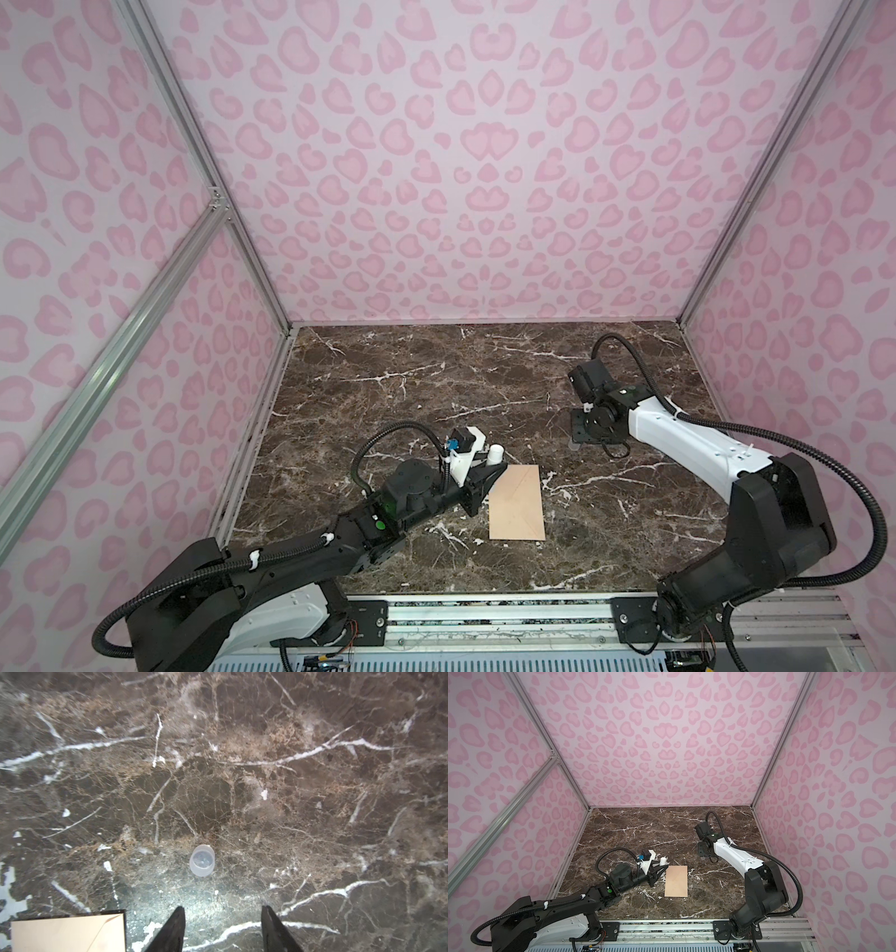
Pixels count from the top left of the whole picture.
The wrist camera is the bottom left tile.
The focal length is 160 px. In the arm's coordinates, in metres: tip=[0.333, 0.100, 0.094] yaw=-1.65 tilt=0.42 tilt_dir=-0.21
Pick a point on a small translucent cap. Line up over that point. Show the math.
Small translucent cap: pixel (202, 860)
Where the gripper would land: (216, 856)
Error right in the image: about -0.016 m
Error up in the image: about 0.002 m
Image right, in the arm's axes = (cos(yaw), sin(yaw)) = (cos(-1.65), sin(-1.65)) = (-0.079, -0.997)
Image up, in the arm's axes = (-sin(yaw), cos(yaw)) = (0.997, -0.079)
Move = error right * image right + error up * image up = -0.016 * (-0.079, -0.997) + 0.002 * (0.997, -0.079) = (0.003, 0.016) m
Goal = tip + move = (0.333, 0.100) + (0.003, 0.016) = (0.336, 0.116) m
Length of the move = sqrt(0.003^2 + 0.016^2) = 0.016 m
Lined up before moving (within 0.02 m)? 0.016 < 0.02, so yes
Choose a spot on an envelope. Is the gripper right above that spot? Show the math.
Envelope: pixel (68, 933)
Where the gripper would land: (216, 856)
Error right in the image: about -0.157 m
Error up in the image: about -0.071 m
Image right, in the arm's axes = (cos(yaw), sin(yaw)) = (cos(-1.65), sin(-1.65)) = (-0.079, -0.997)
Image up, in the arm's axes = (-sin(yaw), cos(yaw)) = (0.997, -0.079)
Move = error right * image right + error up * image up = -0.157 * (-0.079, -0.997) + (-0.071) * (0.997, -0.079) = (-0.058, 0.162) m
Goal = tip + move = (0.333, 0.100) + (-0.058, 0.162) = (0.275, 0.262) m
Length of the move = sqrt((-0.058)^2 + 0.162^2) = 0.172 m
Lined up (within 0.02 m)? 0.172 >= 0.02, so no
